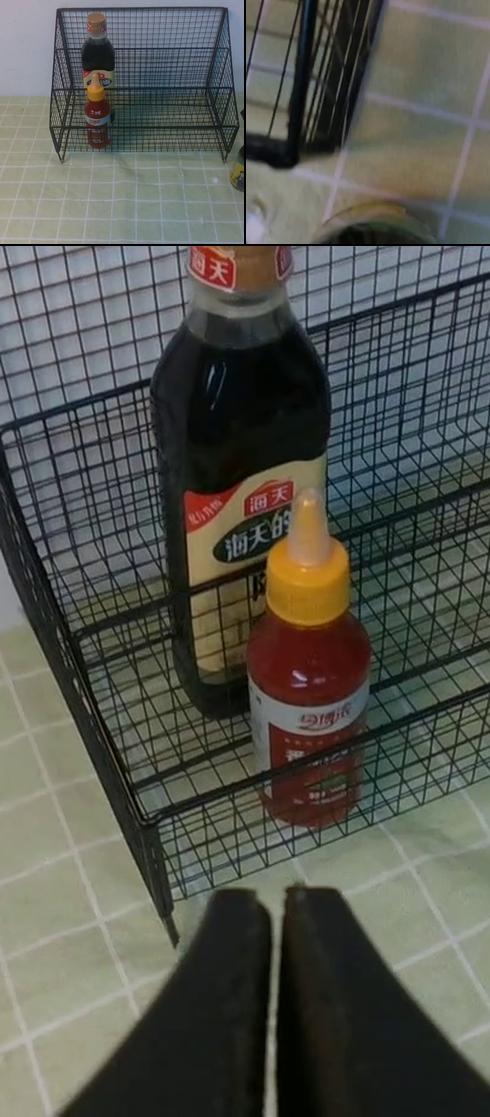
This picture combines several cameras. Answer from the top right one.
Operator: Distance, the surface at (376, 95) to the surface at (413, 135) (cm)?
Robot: The surface at (376, 95) and the surface at (413, 135) are 2.2cm apart.
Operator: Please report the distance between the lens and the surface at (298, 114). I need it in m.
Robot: The camera is separated from the surface at (298, 114) by 0.134m.
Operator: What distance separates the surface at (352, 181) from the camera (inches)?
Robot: The z-distance from the camera to the surface at (352, 181) is 9.7in.
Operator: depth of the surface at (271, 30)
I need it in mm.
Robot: The estimated depth of the surface at (271, 30) from the camera is 250mm.
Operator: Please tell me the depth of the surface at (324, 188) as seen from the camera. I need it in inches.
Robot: The z-distance from the camera to the surface at (324, 188) is 9.7in.
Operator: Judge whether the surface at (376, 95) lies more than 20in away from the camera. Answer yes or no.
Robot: No.
